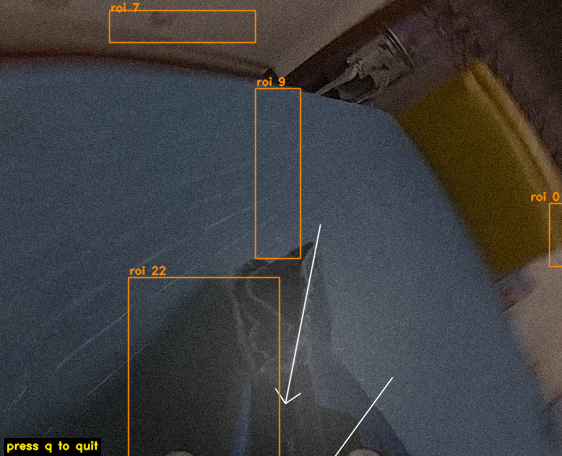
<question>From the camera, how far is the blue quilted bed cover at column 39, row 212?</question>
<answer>Depth: 22.4 centimetres.</answer>
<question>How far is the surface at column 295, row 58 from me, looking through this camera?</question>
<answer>Approximately 244.9 centimetres.</answer>
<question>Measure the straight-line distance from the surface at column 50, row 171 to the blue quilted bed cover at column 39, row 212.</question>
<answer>Estimated: 3.6 centimetres.</answer>
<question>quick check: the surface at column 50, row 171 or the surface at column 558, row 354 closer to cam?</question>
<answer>Pretty sure it's the surface at column 50, row 171.</answer>
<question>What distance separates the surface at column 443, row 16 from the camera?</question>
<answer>It's 337.6 centimetres away.</answer>
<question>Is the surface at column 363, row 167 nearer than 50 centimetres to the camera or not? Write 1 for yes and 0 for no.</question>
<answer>0</answer>
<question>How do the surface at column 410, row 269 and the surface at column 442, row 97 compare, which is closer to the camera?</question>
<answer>The surface at column 410, row 269, by the look of it.</answer>
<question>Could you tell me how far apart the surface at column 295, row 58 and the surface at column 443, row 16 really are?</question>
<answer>roughly 194.4 centimetres</answer>
